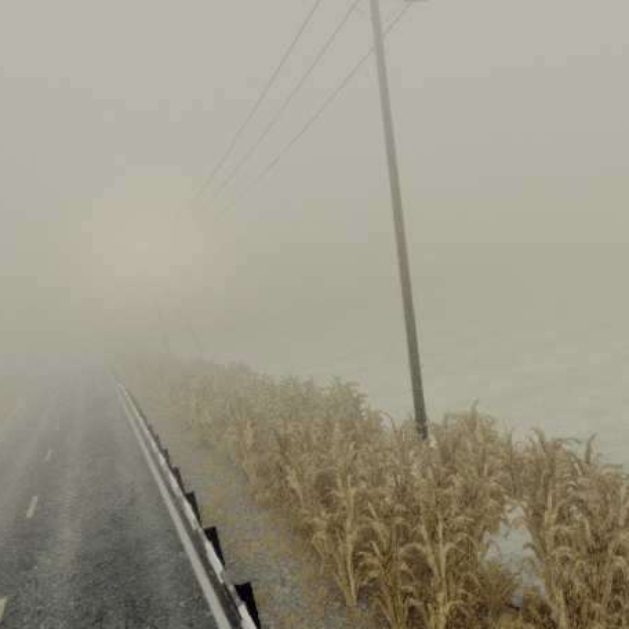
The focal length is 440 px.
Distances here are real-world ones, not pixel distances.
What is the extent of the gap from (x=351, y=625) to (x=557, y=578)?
3107mm

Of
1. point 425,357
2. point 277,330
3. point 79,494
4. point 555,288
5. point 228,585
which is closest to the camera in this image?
point 228,585

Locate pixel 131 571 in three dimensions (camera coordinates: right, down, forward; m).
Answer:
(-3.71, 5.22, 8.45)

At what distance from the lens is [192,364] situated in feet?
99.4

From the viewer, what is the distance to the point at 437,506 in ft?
24.2

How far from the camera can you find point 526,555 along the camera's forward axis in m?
8.02

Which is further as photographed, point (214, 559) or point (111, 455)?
point (111, 455)

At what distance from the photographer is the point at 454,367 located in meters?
23.3

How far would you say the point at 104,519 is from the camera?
10935mm

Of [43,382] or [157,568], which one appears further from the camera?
[43,382]

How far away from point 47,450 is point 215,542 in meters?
14.3

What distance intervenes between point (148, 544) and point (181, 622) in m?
3.00

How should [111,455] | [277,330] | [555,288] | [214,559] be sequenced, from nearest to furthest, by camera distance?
[214,559] < [111,455] < [555,288] < [277,330]

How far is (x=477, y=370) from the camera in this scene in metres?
21.9

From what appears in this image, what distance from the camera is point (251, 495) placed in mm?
11224

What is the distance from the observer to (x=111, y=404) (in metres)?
26.7

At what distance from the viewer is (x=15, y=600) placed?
799 cm

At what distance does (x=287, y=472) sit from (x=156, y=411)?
16.0 meters

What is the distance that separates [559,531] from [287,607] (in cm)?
434

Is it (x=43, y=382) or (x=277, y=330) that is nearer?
(x=43, y=382)

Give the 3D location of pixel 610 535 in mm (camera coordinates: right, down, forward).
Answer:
(3531, 2687, 5516)

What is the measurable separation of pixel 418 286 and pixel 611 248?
2730cm
